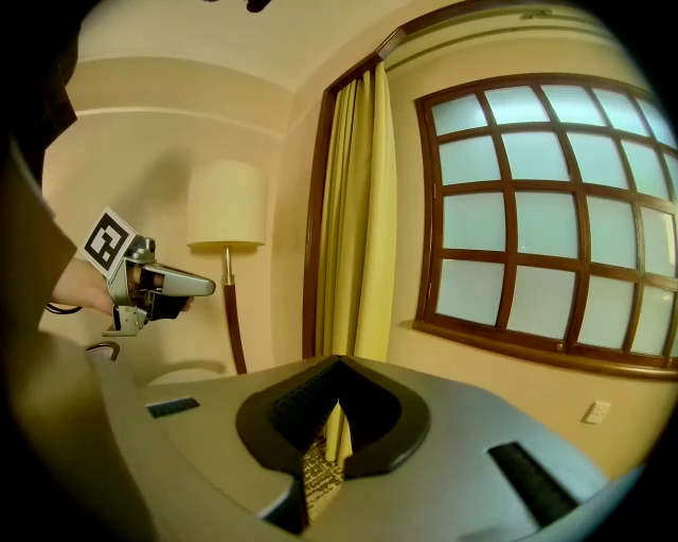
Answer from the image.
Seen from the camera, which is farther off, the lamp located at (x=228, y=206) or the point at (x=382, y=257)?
the lamp located at (x=228, y=206)
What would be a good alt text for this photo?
Fisheye view over a gripper's jaws toward a room corner with a floor lamp, a yellow curtain, a wood-framed window and a second gripper bearing a black-and-white marker.
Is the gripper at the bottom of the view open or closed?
Its jaws look closed or nearly so, with the tips meeting at the far end.
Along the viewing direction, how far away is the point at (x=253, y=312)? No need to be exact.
43 inches or so.
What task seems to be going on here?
Someone seems to be handling a pair of hand-held grippers in a room, but no clear task on any object can be seen yet.
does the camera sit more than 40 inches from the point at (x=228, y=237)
no
